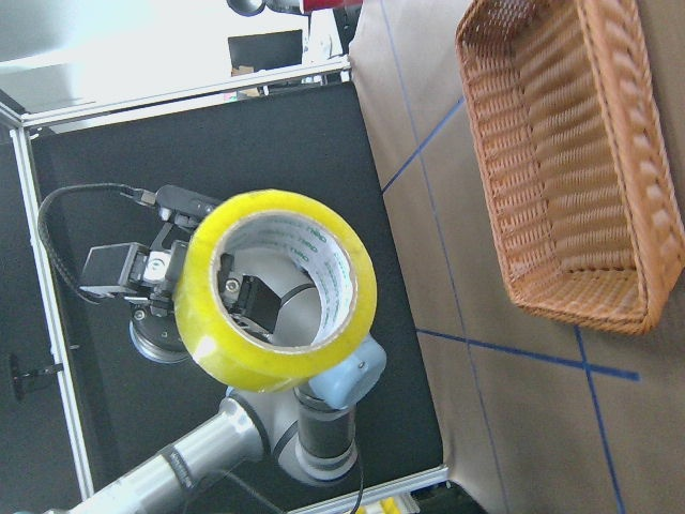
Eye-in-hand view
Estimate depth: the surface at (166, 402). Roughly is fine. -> approximately 128 centimetres
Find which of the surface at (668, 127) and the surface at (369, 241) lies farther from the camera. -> the surface at (369, 241)
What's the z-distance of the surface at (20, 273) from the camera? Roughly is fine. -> approximately 126 centimetres
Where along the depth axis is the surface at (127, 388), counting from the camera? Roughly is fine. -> approximately 127 centimetres
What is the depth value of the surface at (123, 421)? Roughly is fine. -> approximately 126 centimetres
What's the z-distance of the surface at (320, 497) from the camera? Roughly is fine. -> approximately 126 centimetres
